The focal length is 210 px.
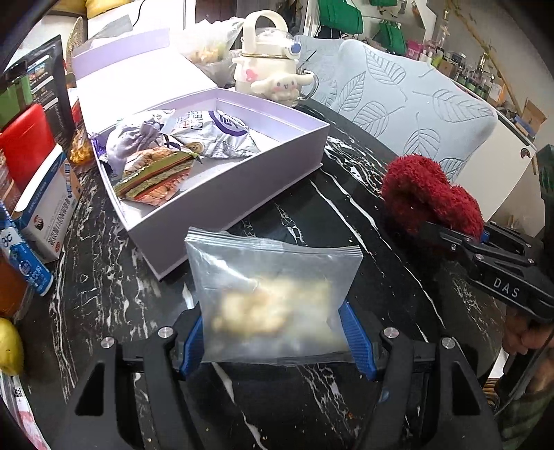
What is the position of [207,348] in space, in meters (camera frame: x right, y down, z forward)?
(-0.033, 0.054, 0.086)

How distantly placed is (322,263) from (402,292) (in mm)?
105

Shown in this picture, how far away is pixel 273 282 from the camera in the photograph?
0.101m

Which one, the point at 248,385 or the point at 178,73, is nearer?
the point at 248,385

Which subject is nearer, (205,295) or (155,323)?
(205,295)

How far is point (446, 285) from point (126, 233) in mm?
325

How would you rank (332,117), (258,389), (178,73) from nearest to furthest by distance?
(258,389) → (178,73) → (332,117)

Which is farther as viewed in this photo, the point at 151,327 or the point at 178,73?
the point at 178,73

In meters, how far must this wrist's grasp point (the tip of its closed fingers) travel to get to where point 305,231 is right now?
0.074

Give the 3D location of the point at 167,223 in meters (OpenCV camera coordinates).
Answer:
(-0.070, -0.007, 0.124)

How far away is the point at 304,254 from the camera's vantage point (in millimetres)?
108

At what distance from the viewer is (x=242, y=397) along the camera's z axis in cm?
10.3

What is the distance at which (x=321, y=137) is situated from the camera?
21.0 centimetres

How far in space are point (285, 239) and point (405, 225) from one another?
0.114 meters

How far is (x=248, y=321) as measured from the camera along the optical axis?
93 mm

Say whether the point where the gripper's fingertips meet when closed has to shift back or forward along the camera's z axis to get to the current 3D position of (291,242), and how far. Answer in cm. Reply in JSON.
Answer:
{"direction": "forward", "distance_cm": 4.9}

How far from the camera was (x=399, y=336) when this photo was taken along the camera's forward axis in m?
0.069

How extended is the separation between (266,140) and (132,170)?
0.619 ft

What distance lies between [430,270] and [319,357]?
0.155 m

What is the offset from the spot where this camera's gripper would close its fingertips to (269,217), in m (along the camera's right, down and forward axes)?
(-0.006, -0.050, 0.064)

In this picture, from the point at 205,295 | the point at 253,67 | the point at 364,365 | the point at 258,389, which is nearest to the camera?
the point at 364,365

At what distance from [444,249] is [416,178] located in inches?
2.55

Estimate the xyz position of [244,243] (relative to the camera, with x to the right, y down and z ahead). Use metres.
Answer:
(-0.015, 0.004, 0.101)

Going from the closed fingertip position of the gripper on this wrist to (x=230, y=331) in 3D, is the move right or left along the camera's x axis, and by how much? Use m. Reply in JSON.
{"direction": "left", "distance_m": 0.021}

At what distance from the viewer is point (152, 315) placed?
0.421 feet

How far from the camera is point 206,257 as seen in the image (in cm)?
9.3

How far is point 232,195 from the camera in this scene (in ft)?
0.526
